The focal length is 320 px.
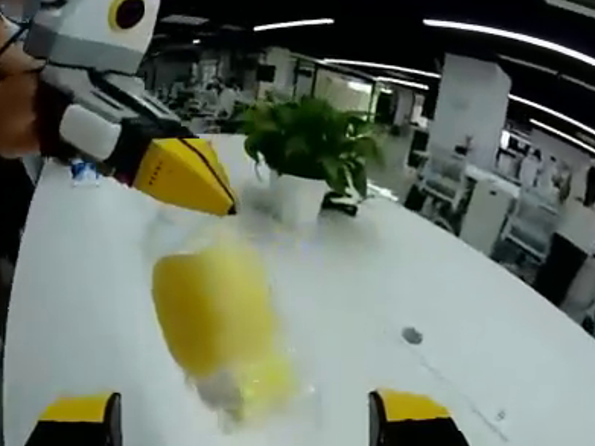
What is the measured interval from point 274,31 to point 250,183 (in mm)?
5701

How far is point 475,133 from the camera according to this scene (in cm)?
453.7

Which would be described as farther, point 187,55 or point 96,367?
point 187,55

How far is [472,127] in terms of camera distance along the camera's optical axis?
454.7 centimetres

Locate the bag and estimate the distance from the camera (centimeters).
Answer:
(219, 321), 15.5 centimeters

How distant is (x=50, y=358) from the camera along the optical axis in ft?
0.97

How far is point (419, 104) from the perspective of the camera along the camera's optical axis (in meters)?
5.35

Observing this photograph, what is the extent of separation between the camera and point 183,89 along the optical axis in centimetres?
572.0

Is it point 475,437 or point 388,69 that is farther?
point 388,69

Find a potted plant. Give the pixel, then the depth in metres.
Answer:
(311, 146), 0.712 metres

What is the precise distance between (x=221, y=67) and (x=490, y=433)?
6749mm

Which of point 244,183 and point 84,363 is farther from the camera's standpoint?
point 244,183

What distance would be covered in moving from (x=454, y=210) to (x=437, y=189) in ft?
1.05

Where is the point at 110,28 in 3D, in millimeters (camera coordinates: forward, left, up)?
(140, 102, 119)

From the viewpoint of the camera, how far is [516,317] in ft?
2.05

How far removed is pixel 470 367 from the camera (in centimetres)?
45.1

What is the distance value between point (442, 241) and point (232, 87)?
582.0 cm

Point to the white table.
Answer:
[470, 352]

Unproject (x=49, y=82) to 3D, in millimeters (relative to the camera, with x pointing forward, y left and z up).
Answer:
(122, 127, 81)

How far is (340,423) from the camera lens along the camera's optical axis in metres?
0.33
